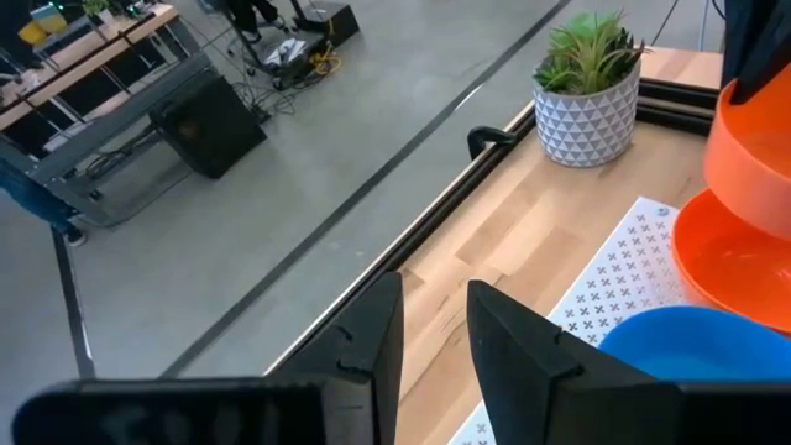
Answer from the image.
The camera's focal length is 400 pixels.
<question>Which is the farther of the blue bowl at (682, 341) and the white perforated board at (627, 283) from the gripper's fingertips?</question>
<answer>The white perforated board</answer>
<question>With respect to the blue bowl at (682, 341), what is the relative position of the orange bowl at (732, 258) along the camera's left/right, up/down and forward/back axes?</question>
<answer>6.0 cm right, 5.0 cm up, 3.4 cm forward</answer>
